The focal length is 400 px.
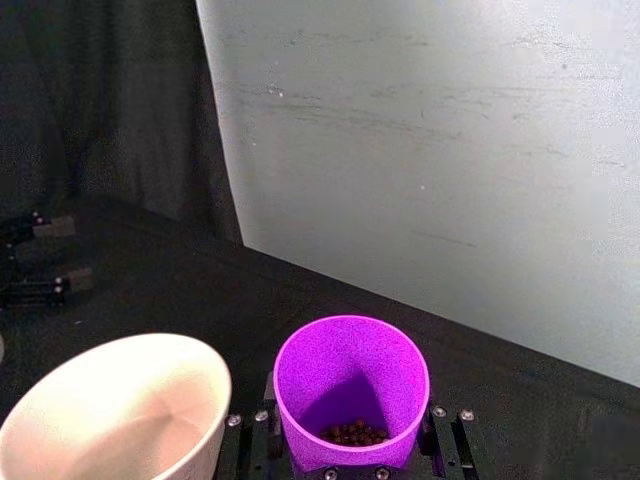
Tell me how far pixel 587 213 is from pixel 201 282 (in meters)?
0.569

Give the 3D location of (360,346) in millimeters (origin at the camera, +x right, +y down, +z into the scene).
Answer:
(17, 44, 162)

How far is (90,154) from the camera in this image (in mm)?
830

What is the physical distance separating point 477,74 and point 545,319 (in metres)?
0.432

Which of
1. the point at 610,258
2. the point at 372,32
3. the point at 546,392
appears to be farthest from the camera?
the point at 372,32

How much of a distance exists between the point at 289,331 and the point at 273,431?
0.968 feet

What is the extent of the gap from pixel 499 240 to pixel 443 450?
61.6cm

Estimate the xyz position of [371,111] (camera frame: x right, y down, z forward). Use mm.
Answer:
(95, -235, 716)

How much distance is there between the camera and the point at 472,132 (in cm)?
63.2

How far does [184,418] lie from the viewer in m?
0.314

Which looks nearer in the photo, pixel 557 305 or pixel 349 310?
pixel 349 310

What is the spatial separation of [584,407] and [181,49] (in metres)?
0.867

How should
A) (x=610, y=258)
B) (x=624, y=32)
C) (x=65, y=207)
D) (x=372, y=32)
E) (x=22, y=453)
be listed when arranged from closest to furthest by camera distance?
(x=22, y=453) < (x=624, y=32) < (x=610, y=258) < (x=372, y=32) < (x=65, y=207)

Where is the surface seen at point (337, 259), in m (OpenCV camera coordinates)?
(0.042, 0.043, 0.906)

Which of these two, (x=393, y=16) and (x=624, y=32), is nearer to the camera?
(x=624, y=32)

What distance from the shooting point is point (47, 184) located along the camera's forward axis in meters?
0.791

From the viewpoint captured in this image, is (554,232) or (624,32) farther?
(554,232)

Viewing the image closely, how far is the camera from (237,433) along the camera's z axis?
131 mm

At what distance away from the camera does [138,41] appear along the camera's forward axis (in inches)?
30.87

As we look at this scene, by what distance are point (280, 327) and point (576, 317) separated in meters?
0.525

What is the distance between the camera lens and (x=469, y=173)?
659mm

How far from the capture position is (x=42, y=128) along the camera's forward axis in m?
0.758

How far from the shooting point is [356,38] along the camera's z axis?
2.231 ft
